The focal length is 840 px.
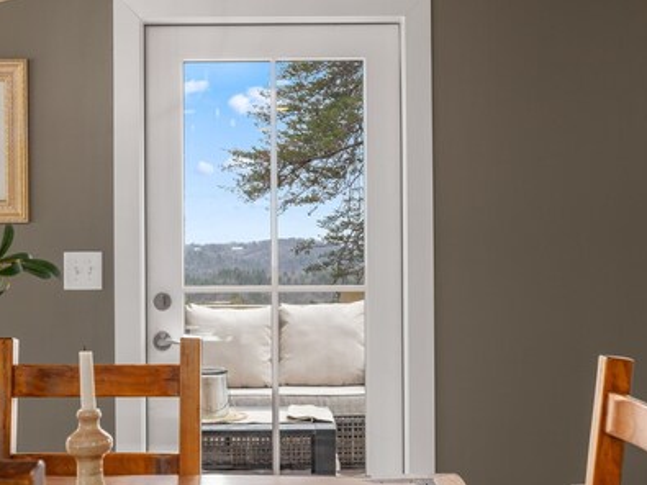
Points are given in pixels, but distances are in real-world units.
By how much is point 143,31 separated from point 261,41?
389 millimetres

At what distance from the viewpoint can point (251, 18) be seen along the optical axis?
276 centimetres

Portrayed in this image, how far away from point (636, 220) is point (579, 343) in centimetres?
44

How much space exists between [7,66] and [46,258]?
0.63m

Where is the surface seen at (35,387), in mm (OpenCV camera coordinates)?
(-611, 307, 1744)

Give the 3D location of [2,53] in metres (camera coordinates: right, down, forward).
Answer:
(-1.04, -0.61, 2.69)

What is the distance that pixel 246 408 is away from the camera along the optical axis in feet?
9.10

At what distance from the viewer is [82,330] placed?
267 centimetres

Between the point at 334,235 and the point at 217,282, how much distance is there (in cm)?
43

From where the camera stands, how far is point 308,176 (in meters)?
2.83

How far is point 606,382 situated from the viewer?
1444 millimetres

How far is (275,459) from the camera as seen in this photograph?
2.76 metres

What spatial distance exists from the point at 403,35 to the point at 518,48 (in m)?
0.37

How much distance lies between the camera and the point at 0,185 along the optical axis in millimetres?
2666

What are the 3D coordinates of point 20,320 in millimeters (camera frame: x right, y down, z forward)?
(-979, 251, 2664)

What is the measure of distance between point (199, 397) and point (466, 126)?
1.44 m

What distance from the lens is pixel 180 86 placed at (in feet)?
9.19

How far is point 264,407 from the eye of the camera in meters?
2.77
